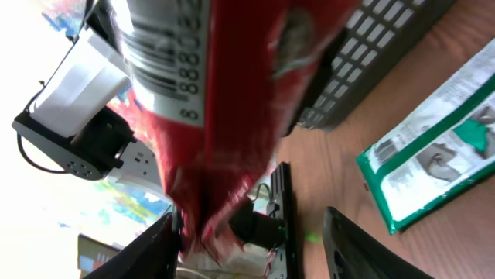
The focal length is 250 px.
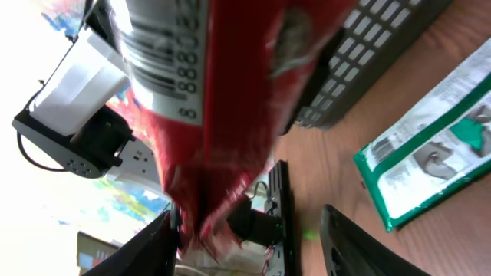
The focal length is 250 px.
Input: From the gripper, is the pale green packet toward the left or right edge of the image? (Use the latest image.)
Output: Right
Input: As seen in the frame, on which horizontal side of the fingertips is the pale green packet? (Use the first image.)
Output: Right
